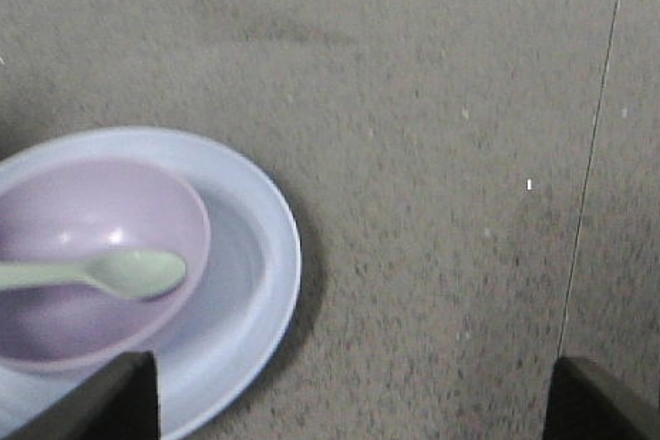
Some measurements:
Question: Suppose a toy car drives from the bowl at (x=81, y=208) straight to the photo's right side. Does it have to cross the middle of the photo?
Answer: Yes.

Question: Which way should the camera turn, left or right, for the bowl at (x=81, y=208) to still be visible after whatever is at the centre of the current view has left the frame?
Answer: Left.

